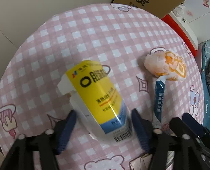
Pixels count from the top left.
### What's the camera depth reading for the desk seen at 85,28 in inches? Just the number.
5.7

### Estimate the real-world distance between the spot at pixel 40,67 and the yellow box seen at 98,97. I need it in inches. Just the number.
3.7

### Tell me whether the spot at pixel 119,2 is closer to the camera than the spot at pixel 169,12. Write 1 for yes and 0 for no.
0

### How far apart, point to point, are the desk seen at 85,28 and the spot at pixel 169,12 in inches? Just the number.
33.0

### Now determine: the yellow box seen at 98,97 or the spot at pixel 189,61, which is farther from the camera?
spot at pixel 189,61

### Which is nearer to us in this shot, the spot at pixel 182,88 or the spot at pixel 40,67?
spot at pixel 40,67

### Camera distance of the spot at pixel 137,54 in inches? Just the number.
6.5

